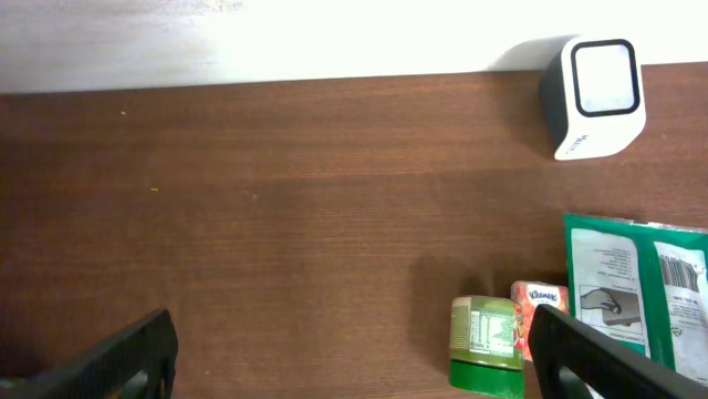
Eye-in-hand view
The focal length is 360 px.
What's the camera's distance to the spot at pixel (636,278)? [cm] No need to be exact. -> Roughly 35 centimetres.
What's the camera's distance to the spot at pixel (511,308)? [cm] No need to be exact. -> Roughly 33 centimetres.
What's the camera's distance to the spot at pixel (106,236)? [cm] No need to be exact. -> Roughly 42 centimetres.
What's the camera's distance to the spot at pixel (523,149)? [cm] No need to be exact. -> Roughly 46 centimetres.
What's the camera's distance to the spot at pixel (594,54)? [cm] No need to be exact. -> Roughly 40 centimetres.
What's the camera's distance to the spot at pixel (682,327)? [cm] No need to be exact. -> Roughly 33 centimetres.
